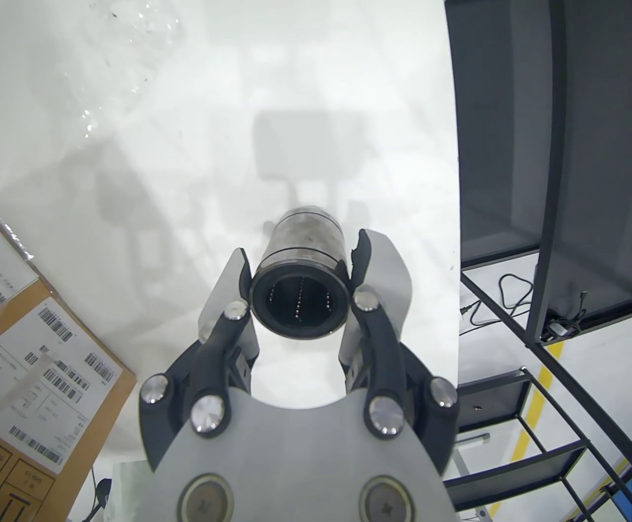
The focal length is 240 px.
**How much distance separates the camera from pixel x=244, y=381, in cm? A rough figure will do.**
8

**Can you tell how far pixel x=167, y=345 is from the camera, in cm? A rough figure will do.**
22

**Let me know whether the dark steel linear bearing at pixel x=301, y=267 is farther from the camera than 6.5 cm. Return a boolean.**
True

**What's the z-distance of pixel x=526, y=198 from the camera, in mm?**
724

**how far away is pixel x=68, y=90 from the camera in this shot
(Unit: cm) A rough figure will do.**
13

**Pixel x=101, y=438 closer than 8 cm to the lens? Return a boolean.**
False

